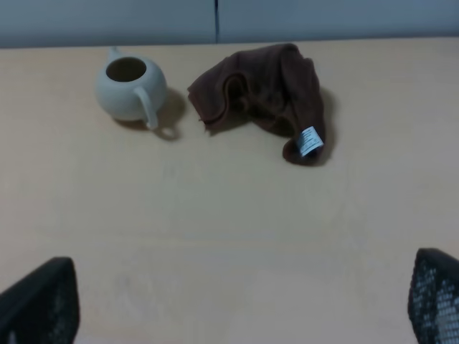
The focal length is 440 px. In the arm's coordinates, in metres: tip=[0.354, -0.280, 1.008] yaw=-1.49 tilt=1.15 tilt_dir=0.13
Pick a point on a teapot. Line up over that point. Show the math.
Teapot: at (130, 89)
Going straight down, the gripper lands: below the image
Error right in the image: about -0.126 m
Error up in the image: about 0.359 m
Image right, in the arm's axes = (cos(yaw), sin(yaw)) = (cos(-1.49), sin(-1.49)) = (0.081, -0.997)
Image up, in the arm's axes = (-sin(yaw), cos(yaw)) = (0.997, 0.081)
Move = error right * image right + error up * image up = -0.126 * (0.081, -0.997) + 0.359 * (0.997, 0.081) = (0.348, 0.155) m
New position = tip + move = (0.354, -0.280) + (0.348, 0.155) = (0.702, -0.125) m
Distance to move = sqrt(0.348^2 + 0.155^2) = 0.381 m
Lined up before moving (within 0.02 m)? 0.381 >= 0.02, so no
